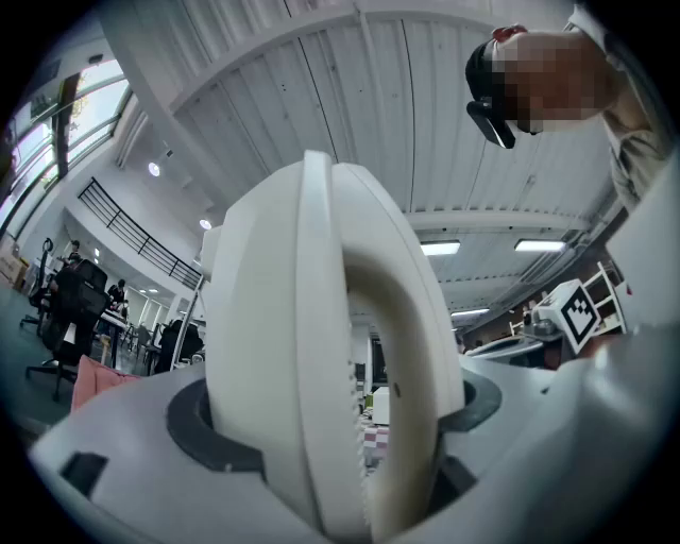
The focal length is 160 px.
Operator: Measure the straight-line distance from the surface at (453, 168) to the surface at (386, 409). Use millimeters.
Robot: ~2281 mm
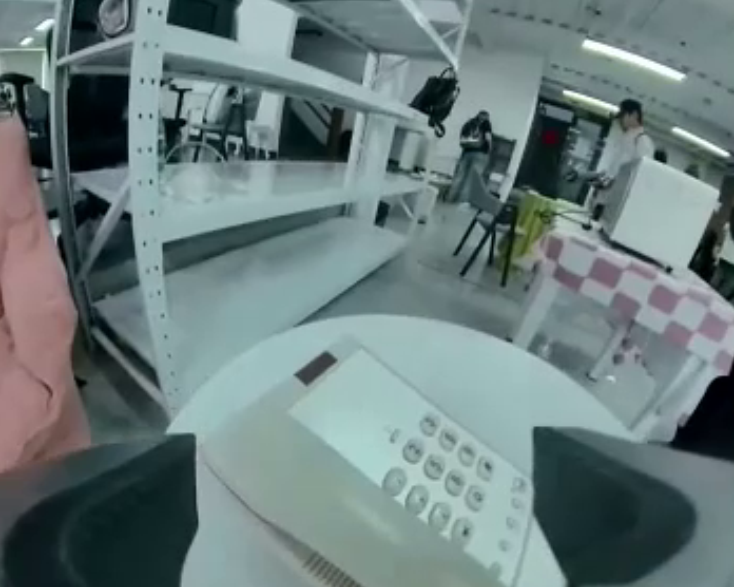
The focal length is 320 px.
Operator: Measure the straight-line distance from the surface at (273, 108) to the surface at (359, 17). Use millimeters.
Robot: ~2637 mm
